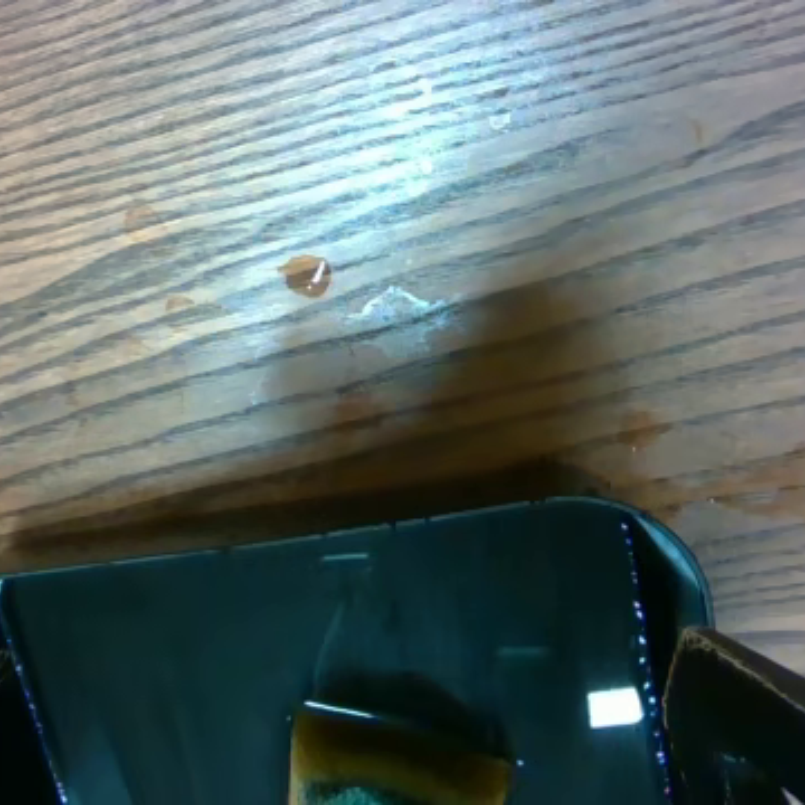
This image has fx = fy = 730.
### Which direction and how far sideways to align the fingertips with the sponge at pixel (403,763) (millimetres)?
right by 21 mm

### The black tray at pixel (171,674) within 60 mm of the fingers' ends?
no

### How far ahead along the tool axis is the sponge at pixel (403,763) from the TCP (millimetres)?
roughly 54 mm

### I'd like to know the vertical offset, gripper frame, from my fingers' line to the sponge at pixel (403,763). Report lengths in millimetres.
down by 85 mm

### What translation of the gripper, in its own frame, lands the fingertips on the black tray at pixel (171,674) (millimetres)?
left by 42 mm, down by 85 mm and forward by 82 mm

